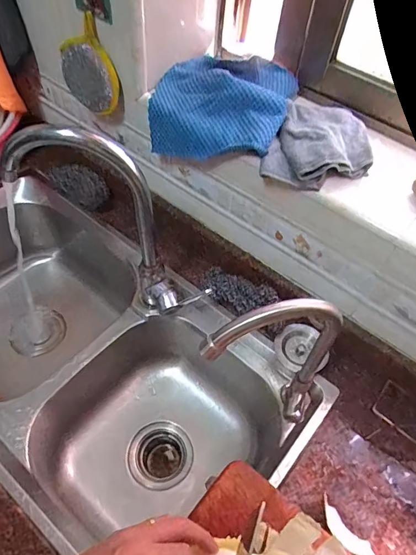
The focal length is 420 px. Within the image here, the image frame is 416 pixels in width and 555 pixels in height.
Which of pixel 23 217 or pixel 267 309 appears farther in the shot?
pixel 23 217

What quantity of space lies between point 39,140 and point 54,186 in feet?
1.30

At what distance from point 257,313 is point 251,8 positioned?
0.57 meters

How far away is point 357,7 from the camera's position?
1.813ft

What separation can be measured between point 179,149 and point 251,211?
0.15 m

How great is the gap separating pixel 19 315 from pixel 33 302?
1.58 inches

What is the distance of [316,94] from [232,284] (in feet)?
1.06

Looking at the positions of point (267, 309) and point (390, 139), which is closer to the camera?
point (267, 309)

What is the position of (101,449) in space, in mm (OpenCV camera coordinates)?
(-182, 294, 711)

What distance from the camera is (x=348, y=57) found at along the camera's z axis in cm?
60.5

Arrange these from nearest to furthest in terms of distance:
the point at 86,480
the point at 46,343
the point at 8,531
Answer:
the point at 8,531
the point at 86,480
the point at 46,343

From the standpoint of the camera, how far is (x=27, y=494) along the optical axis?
51.8 centimetres

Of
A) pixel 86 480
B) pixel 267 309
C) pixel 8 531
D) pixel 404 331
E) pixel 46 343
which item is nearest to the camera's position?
pixel 267 309

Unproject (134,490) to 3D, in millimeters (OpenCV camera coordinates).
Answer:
(-122, 354, 692)

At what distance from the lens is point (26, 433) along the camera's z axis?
0.59m

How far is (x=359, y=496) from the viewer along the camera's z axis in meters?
0.54

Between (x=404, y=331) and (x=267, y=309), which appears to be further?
(x=404, y=331)

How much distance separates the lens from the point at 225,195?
2.149 ft

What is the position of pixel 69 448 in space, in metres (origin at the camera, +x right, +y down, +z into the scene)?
(-0.233, 0.286, 0.699)

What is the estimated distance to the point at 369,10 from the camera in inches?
22.07

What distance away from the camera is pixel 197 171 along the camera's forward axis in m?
0.65

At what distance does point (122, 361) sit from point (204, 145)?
405mm

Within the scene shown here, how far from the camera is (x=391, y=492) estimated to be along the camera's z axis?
1.813 ft
